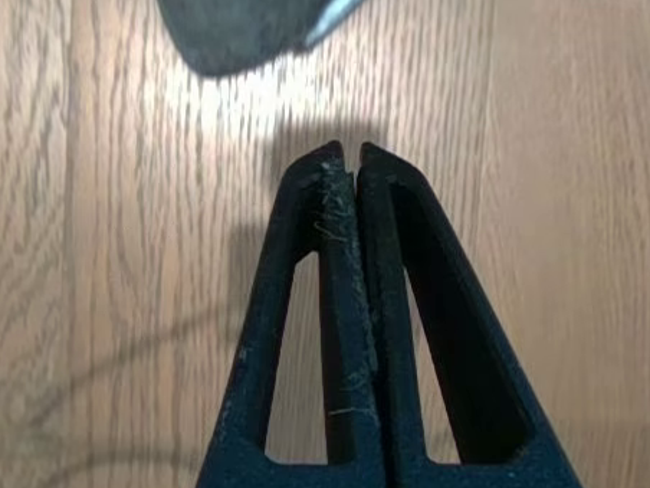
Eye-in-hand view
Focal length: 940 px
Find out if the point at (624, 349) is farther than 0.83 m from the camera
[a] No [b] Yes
[a] No
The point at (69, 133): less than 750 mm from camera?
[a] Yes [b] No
[a] Yes
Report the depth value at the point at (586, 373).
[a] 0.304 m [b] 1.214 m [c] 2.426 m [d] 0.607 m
[d] 0.607 m
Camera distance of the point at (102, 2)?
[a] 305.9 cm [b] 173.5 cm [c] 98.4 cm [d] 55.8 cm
[d] 55.8 cm
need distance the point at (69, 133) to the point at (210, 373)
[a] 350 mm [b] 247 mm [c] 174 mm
[c] 174 mm
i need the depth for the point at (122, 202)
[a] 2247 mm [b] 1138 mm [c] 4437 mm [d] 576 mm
[d] 576 mm
